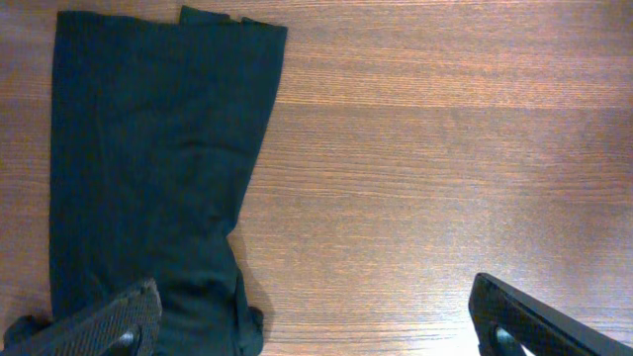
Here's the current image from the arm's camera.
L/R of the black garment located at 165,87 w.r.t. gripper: Left.
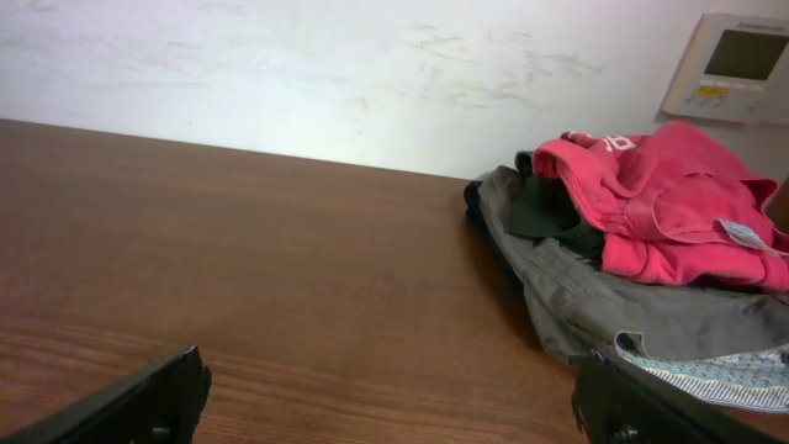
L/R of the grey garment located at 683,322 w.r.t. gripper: Right.
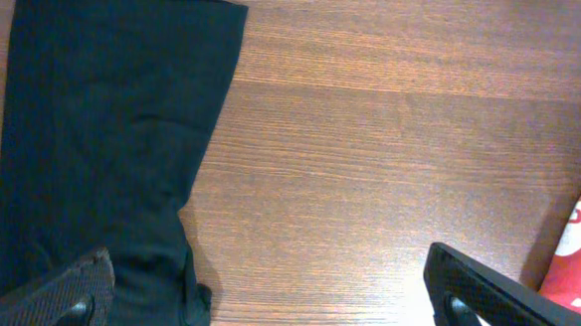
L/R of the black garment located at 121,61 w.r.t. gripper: Left.
